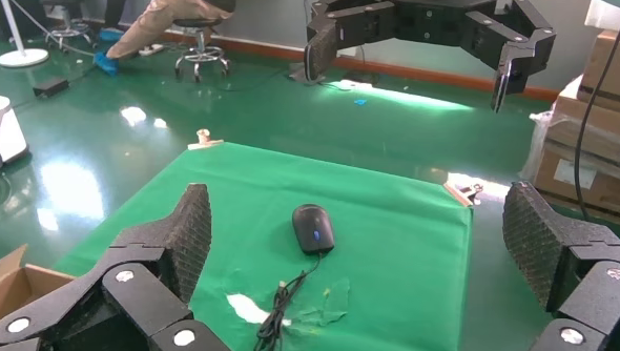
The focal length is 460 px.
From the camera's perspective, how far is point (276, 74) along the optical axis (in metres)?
3.237

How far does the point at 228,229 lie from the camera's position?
0.746 m

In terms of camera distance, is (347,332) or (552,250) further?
(347,332)

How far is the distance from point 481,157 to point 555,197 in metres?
0.478

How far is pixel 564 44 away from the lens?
2.653m

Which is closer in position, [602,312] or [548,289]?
[602,312]

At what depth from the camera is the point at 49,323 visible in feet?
0.310

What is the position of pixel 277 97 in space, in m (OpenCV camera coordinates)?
(-0.200, -0.498, 2.918)

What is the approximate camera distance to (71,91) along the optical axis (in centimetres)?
293.0

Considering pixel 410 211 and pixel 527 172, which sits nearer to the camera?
pixel 410 211

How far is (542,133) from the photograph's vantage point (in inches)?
74.70

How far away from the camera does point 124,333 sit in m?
0.105

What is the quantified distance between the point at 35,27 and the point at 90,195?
2.300 m

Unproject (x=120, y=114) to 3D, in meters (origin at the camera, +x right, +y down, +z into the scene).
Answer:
(-1.102, -0.359, 2.706)

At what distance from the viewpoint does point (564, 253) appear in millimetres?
114

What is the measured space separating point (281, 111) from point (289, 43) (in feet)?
2.842

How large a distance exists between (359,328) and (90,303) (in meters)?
0.528

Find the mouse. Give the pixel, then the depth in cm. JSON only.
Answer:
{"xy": [313, 228], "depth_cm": 71.3}
